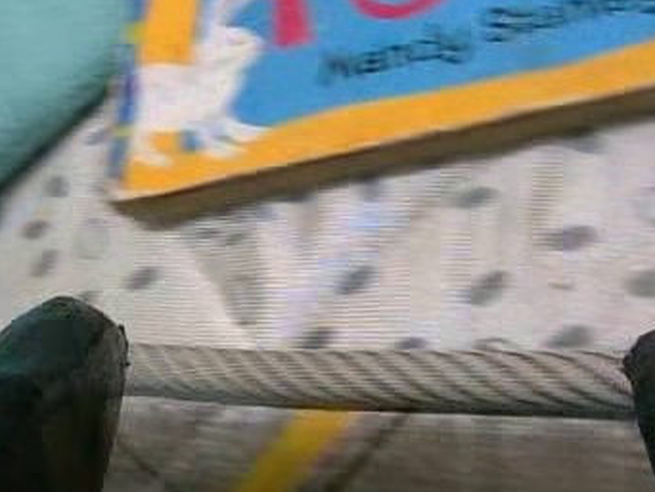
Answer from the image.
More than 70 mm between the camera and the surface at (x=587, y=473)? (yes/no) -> Yes
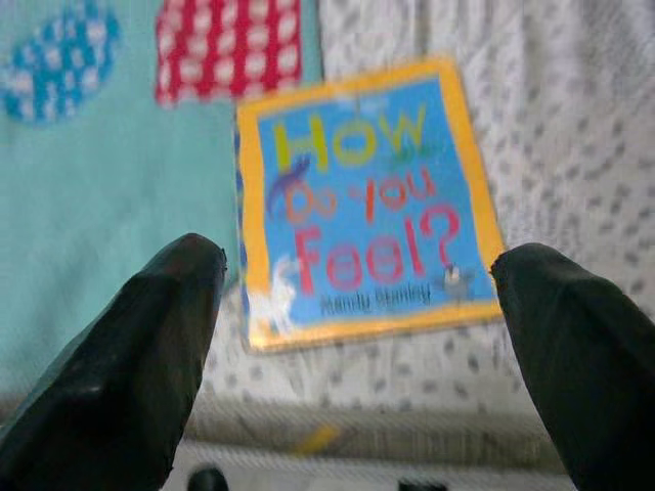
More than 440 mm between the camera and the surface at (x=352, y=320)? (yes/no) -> No
